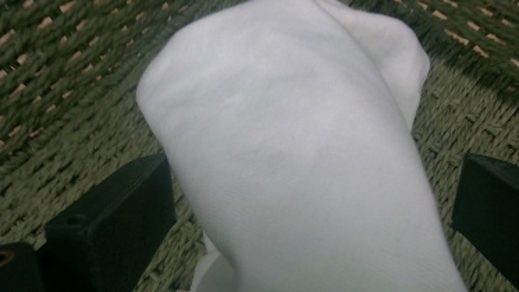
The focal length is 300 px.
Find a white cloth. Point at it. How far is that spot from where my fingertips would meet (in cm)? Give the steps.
Where the fingertips would meet: pixel (310, 160), depth ~ 11.2 cm
White cloth: pixel (281, 84), depth ~ 8.1 cm
Forward = object depth - fingertip depth = 8.1 - 11.2 = -3.1 cm
Right of the fingertips ~ -1.0 cm
Down from the fingertips ~ -2.2 cm
Straight-line distance = sqrt(forward**2 + right**2 + down**2) = sqrt((-3.1)**2 + (-1.0)**2 + (-2.2)**2) = 3.9 cm
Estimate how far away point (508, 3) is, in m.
0.13
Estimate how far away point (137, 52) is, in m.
0.16
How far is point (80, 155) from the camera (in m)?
0.14
